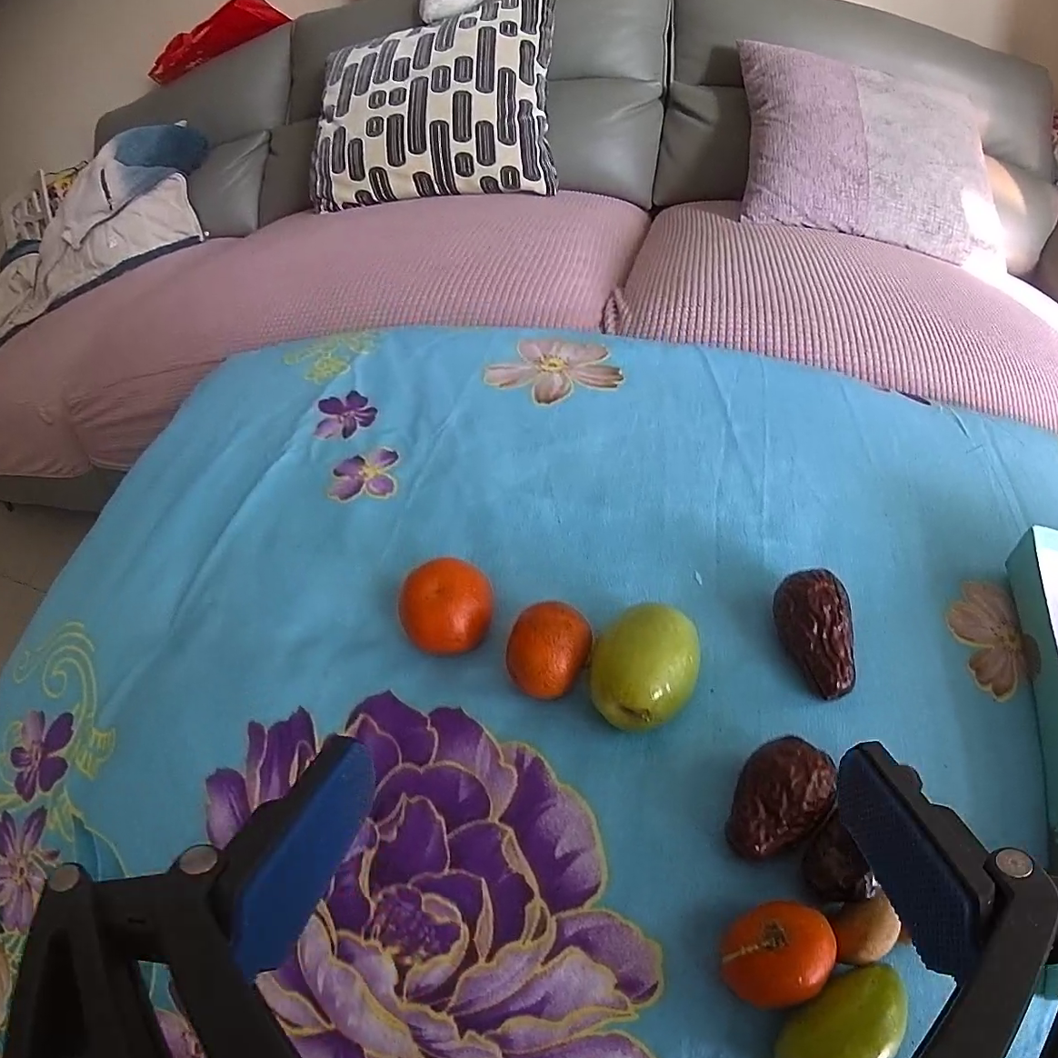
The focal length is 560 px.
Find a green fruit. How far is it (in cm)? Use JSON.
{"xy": [645, 679], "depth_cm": 18.8}
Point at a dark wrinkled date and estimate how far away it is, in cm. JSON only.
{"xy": [815, 633], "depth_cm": 20.9}
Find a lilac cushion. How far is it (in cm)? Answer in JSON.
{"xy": [860, 150], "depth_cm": 52.7}
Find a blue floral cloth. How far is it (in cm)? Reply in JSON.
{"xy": [592, 482], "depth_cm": 28.2}
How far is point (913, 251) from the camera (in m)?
0.571
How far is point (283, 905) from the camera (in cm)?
6.4
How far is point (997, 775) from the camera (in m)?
0.185
